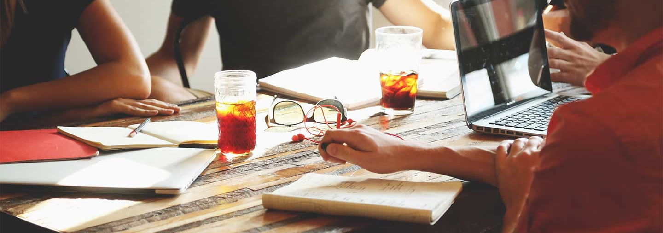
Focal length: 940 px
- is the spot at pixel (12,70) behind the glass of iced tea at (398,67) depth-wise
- yes
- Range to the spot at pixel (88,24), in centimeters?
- 180.8 centimeters
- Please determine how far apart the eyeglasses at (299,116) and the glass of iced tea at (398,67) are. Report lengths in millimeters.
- 183 millimeters
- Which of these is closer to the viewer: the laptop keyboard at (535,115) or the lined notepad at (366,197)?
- the lined notepad
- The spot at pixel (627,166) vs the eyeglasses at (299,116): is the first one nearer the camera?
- yes
